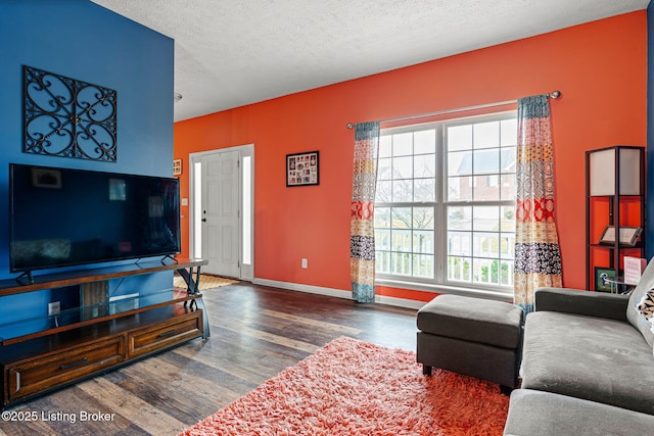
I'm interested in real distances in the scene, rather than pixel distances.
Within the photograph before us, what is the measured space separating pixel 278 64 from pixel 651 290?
3.58m

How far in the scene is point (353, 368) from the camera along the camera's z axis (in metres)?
2.24

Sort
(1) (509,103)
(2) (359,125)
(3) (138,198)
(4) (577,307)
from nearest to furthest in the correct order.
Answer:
(4) (577,307) → (3) (138,198) → (1) (509,103) → (2) (359,125)

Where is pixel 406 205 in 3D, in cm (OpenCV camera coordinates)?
(90, -14, 379)

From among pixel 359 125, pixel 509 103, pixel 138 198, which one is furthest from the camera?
pixel 359 125

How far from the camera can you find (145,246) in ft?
8.66

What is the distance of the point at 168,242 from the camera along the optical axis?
9.20 feet

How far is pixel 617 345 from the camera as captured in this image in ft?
5.03

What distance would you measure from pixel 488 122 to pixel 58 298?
13.0 feet

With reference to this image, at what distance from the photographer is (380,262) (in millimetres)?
3984

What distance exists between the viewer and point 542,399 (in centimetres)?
106

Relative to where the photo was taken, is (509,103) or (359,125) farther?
(359,125)

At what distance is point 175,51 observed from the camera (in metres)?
3.38

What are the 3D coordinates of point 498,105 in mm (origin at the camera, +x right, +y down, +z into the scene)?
(1647, -1081, 3219)

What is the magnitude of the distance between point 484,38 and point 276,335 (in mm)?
3285

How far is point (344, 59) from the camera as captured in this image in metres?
3.55

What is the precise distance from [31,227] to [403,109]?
339cm

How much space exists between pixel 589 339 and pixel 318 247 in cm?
309

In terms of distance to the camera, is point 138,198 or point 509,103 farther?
point 509,103

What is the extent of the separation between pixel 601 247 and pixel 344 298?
2.55 metres

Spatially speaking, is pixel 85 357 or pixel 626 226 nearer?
pixel 85 357

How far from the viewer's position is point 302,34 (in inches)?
120

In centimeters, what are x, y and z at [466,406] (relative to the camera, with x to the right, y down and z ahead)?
(74, 101, 179)
